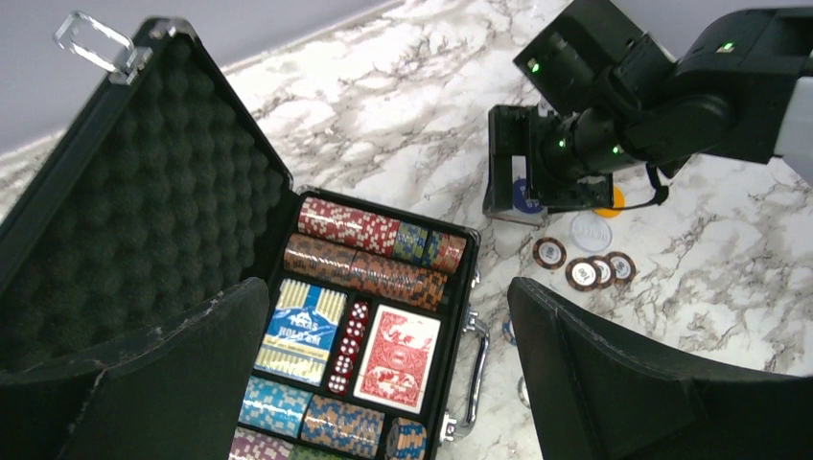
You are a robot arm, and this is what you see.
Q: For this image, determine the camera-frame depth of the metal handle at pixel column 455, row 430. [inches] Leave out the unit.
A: 15.3
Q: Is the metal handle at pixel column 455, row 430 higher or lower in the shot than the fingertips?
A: lower
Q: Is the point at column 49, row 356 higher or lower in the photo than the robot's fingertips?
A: lower
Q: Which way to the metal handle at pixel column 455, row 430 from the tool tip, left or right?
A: right
